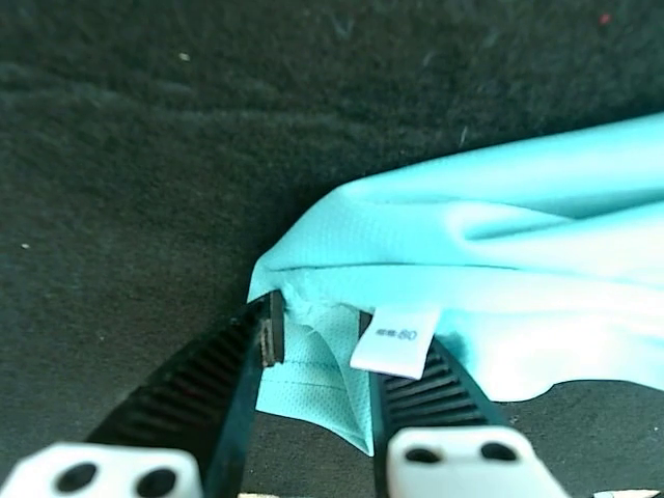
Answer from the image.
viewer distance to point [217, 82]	10.8 centimetres
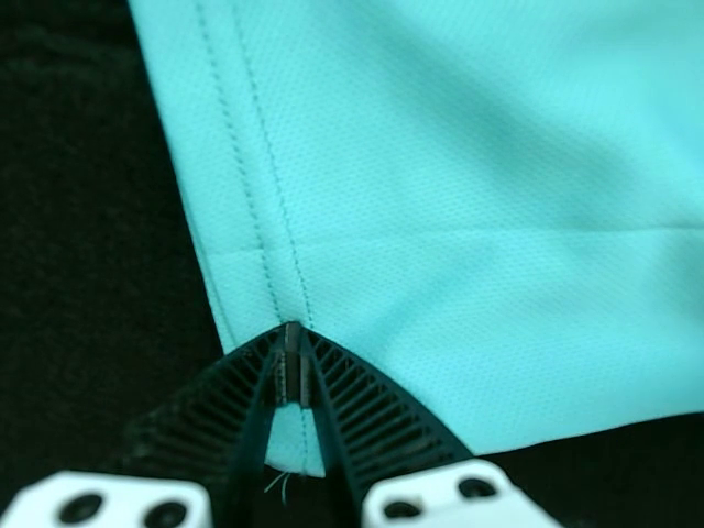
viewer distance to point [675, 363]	15.4 centimetres
